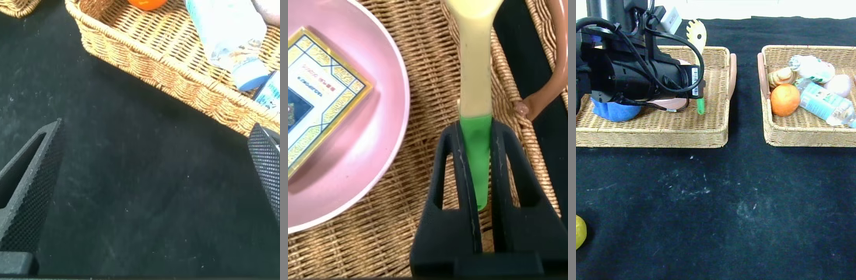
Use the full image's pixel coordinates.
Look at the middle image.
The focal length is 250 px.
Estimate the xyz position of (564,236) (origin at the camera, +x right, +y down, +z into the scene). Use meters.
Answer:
(0.039, 0.027, 0.067)

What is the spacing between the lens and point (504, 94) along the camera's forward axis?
0.604ft

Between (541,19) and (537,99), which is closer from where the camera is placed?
(537,99)

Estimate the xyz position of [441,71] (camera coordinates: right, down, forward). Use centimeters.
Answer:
(1.4, -6.7, 24.3)

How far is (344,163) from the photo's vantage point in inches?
7.54

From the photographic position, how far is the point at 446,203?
0.22 m

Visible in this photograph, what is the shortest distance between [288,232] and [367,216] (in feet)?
0.27

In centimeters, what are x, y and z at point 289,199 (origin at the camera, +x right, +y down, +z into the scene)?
(-8.9, 3.9, 17.2)

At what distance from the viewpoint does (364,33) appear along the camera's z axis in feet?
0.55

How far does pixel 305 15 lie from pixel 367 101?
0.07 m

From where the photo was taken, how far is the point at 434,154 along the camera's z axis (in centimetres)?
22.9

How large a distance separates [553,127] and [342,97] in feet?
0.68

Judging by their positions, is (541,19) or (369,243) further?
(541,19)

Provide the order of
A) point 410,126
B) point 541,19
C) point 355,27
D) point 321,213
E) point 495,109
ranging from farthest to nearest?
point 541,19, point 410,126, point 495,109, point 355,27, point 321,213

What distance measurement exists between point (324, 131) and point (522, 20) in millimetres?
235

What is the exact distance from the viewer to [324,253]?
0.671 ft

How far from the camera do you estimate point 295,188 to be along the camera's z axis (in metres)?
0.18

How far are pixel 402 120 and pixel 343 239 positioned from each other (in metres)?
0.12

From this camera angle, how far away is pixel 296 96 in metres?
0.18

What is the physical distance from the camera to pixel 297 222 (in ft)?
0.47

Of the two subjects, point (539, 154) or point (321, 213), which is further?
point (539, 154)

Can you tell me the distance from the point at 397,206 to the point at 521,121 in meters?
0.12

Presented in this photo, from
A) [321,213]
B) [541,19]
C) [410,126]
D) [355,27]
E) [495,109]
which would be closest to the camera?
[321,213]
